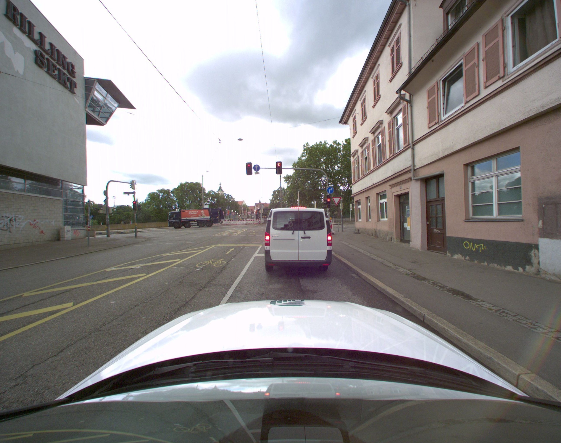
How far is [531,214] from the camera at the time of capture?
16.4 feet

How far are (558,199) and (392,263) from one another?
12.4 feet

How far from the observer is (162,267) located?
672cm

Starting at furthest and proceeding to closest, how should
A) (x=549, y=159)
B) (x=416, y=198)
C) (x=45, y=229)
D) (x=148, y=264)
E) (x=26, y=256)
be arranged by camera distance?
(x=45, y=229), (x=26, y=256), (x=416, y=198), (x=148, y=264), (x=549, y=159)

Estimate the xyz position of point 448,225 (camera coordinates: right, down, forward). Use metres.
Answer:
(5.89, 0.18, 7.52)

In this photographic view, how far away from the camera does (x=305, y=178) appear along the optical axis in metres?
41.5

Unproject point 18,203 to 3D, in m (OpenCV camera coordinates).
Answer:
(-17.06, -1.08, 13.46)

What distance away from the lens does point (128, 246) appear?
13.2 meters

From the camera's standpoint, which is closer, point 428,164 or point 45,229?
point 428,164

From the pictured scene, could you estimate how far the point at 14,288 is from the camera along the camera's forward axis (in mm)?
4975

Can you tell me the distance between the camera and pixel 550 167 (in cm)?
459

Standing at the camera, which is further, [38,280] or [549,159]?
[38,280]

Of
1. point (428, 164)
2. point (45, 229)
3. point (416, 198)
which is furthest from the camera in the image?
point (45, 229)

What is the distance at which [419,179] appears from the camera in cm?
901

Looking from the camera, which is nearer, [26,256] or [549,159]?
[549,159]

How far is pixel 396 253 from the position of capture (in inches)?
333

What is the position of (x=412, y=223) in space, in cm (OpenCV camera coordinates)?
(588, 17, 964)

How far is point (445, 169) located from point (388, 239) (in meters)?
5.50

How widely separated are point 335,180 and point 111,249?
123ft

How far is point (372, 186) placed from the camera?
14275mm

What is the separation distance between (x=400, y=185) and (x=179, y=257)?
1084cm

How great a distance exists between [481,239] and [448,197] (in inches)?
72.7

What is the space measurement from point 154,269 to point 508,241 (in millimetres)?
10079
